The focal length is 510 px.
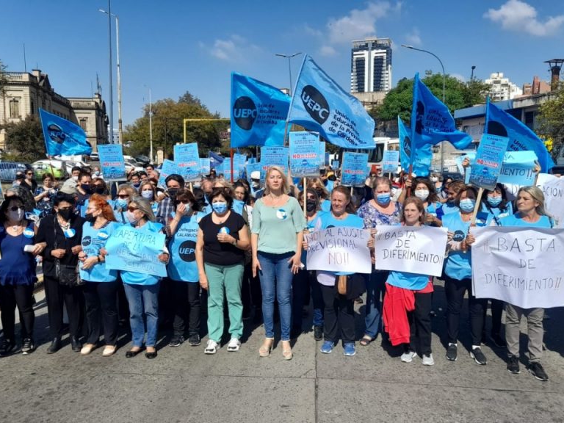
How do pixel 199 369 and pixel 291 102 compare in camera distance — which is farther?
pixel 291 102

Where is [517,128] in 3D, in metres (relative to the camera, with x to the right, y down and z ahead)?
(3.38, -1.20, 7.45)

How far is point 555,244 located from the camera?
479 centimetres

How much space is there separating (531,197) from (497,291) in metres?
0.94

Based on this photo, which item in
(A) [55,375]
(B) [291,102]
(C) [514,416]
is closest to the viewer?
(C) [514,416]

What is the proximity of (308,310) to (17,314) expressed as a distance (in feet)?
12.7

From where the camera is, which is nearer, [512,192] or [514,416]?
[514,416]

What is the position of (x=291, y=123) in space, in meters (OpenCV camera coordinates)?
(0.13, -1.23, 7.13)

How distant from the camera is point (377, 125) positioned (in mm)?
59861

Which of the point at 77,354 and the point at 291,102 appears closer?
the point at 77,354

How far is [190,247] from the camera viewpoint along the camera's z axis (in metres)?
5.50

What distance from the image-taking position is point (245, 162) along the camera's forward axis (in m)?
15.7

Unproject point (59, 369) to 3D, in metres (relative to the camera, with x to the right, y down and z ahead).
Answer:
(-2.16, 1.53, 4.93)

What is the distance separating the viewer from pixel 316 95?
7.30 metres

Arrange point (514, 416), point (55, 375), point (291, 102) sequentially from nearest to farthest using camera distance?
point (514, 416)
point (55, 375)
point (291, 102)

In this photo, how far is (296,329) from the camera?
19.6 feet

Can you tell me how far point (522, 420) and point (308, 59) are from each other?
526cm

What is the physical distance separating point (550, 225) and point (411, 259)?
4.42 feet

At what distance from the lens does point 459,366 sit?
16.4 ft

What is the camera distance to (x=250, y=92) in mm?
7890

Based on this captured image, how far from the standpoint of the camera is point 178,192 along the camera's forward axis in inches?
229

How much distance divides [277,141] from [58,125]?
5.09 m

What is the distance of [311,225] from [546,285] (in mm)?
2450
